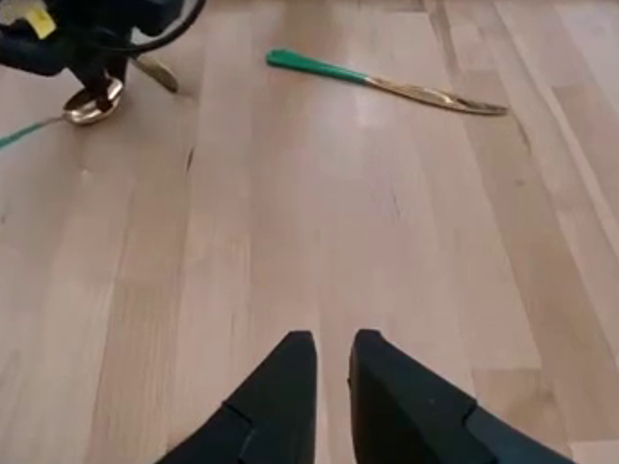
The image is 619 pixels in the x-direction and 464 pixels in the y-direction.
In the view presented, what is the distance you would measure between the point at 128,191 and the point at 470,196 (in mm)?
269

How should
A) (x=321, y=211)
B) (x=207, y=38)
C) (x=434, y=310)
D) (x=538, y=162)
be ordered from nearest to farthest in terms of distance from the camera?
1. (x=434, y=310)
2. (x=321, y=211)
3. (x=538, y=162)
4. (x=207, y=38)

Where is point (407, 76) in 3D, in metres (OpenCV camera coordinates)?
(0.092, -0.148, 0.571)

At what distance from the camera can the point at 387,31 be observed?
24.38 inches

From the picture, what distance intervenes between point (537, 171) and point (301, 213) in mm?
199

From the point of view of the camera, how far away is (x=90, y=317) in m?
0.382

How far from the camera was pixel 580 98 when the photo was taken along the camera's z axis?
1.833 feet

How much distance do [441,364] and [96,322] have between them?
22.6 centimetres

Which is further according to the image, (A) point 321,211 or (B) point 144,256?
(A) point 321,211

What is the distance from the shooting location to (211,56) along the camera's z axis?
1.904 ft

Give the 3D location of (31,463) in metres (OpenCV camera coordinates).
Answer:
(-0.158, 0.131, 0.317)

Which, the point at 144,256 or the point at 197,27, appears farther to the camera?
the point at 197,27

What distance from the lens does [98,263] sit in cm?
41.1

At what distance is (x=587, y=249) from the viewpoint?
440mm

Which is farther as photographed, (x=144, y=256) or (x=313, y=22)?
(x=313, y=22)

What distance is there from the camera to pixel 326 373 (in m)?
0.364

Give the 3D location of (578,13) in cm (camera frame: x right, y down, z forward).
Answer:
(28.9, -23.5, 65.7)

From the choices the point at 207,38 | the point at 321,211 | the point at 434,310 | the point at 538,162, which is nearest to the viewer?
the point at 434,310

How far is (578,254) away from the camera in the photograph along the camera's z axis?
435mm

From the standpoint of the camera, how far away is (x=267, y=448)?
62 millimetres

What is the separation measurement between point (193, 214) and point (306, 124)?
138 millimetres

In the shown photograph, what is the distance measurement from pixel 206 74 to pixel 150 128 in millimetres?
89

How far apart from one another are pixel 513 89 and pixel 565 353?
0.281m
